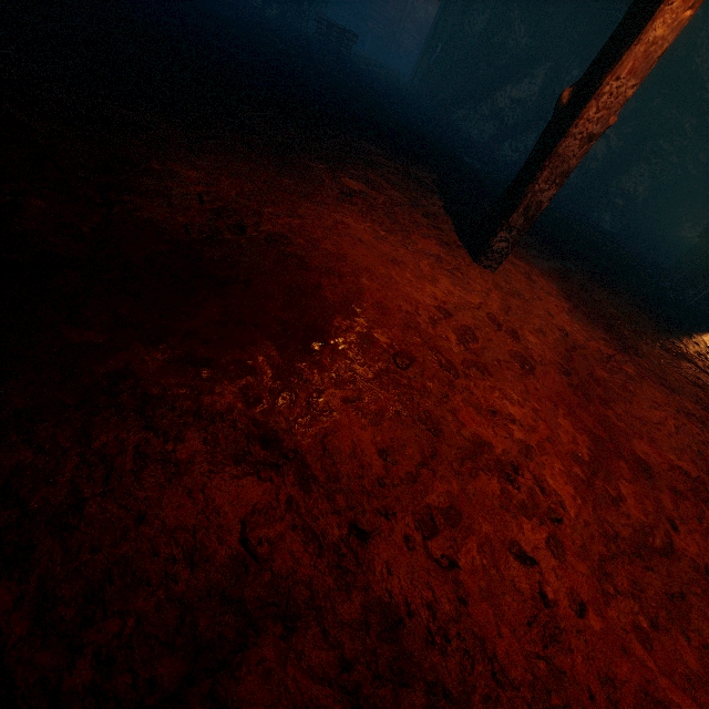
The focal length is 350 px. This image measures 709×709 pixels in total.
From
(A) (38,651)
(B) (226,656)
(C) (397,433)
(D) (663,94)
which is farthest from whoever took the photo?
(D) (663,94)

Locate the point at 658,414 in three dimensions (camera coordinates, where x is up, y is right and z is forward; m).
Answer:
(-0.45, 2.27, 2.64)

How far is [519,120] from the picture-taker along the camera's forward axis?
9.75 meters

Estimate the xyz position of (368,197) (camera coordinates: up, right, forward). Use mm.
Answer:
(1580, 140, 3574)

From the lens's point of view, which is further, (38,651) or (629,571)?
(629,571)

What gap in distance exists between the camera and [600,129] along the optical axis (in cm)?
264

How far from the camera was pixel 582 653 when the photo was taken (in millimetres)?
1207

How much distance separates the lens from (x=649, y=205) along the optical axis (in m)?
9.26

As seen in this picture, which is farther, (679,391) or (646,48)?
(679,391)

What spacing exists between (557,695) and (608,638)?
346 millimetres

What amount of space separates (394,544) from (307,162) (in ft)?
11.7

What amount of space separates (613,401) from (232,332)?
2688 millimetres

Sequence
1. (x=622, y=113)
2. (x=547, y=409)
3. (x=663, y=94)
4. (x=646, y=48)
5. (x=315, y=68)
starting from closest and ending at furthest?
(x=547, y=409), (x=646, y=48), (x=315, y=68), (x=663, y=94), (x=622, y=113)

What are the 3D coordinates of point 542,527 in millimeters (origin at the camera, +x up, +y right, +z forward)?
(-733, 794, 1499)

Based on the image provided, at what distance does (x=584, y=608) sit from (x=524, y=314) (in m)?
2.28

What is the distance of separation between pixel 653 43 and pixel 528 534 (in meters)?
3.17

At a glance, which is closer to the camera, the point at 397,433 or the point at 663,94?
the point at 397,433

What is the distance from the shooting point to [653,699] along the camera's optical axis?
1.18m

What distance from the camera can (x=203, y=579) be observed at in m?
0.93

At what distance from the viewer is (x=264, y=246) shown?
6.56 feet

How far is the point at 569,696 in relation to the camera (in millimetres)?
1088

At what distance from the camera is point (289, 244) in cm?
208

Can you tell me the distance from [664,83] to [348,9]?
16.7 metres
